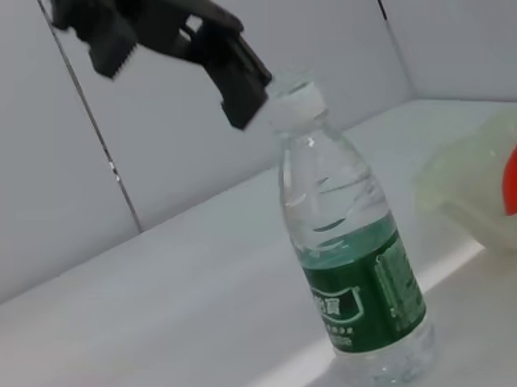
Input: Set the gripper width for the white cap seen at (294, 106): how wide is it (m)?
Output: roughly 0.022 meters
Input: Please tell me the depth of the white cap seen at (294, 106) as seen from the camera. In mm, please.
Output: roughly 440 millimeters
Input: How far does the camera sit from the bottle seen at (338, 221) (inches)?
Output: roughly 17.3 inches
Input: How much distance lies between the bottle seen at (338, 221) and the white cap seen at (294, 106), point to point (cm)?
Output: roughly 6.8 centimeters
